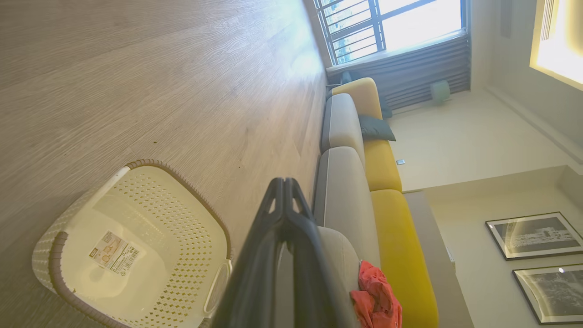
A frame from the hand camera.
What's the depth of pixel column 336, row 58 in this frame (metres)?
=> Roughly 4.166 metres.
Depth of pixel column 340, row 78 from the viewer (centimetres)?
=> 383.1 centimetres.
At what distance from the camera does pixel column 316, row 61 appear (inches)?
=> Roughly 126.8 inches from the viewpoint.
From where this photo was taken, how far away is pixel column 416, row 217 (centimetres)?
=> 243.2 centimetres or so.
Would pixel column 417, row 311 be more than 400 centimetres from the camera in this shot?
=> no
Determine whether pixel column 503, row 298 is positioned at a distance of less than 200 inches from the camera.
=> yes
